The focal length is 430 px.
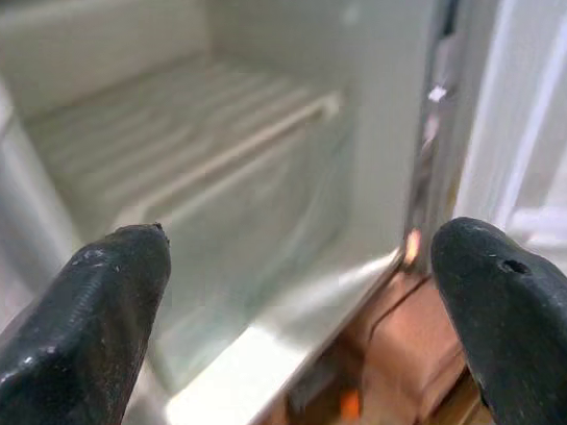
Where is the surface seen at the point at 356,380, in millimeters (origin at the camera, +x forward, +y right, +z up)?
(691, 123, -281)

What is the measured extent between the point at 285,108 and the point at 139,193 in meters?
0.219

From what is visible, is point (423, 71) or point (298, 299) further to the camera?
point (298, 299)

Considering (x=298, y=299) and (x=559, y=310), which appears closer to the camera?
(x=559, y=310)

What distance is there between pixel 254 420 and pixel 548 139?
1.345 ft

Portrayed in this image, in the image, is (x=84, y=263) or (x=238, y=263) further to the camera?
(x=238, y=263)

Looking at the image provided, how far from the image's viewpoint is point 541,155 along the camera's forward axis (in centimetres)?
38.6

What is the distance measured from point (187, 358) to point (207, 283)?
0.291 ft

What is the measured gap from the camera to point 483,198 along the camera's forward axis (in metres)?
0.488

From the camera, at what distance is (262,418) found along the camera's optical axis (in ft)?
1.537

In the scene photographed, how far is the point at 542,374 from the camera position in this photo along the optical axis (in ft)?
0.215

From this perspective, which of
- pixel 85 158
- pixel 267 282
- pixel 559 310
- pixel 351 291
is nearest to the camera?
pixel 559 310

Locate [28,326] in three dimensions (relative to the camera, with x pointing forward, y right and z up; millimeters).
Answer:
(60, -37, -17)

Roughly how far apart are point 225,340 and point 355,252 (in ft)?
0.885

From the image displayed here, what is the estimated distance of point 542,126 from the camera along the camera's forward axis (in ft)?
1.234

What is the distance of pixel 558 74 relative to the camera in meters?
0.349

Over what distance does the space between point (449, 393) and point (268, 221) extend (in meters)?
0.366

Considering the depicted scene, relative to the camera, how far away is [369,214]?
61.5cm

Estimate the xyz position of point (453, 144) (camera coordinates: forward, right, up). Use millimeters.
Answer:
(487, 197, 79)

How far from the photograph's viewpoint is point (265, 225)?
45.5 centimetres

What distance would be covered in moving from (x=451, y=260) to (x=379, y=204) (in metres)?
0.510

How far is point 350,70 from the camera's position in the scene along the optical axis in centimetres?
51.2

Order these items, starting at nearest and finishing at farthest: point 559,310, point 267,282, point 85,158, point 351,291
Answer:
1. point 559,310
2. point 85,158
3. point 267,282
4. point 351,291
